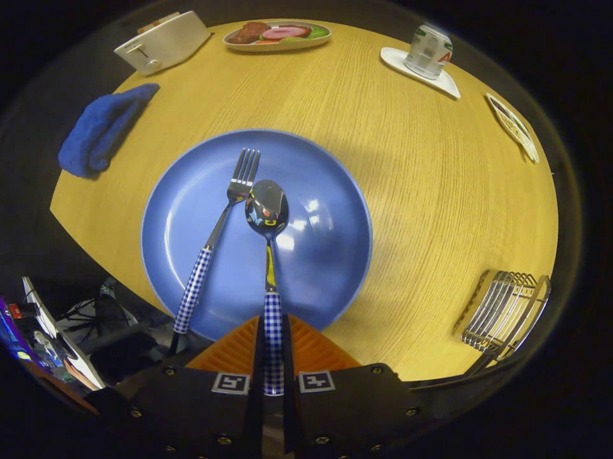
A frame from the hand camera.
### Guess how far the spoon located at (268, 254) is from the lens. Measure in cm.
approximately 16.7 centimetres

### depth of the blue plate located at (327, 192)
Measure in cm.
approximately 17.6 centimetres

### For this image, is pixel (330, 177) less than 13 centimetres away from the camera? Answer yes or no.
no

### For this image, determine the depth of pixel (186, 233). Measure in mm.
approximately 176 millimetres

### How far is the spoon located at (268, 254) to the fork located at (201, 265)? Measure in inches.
approximately 2.3 inches

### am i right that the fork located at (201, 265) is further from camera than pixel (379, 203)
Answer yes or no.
no

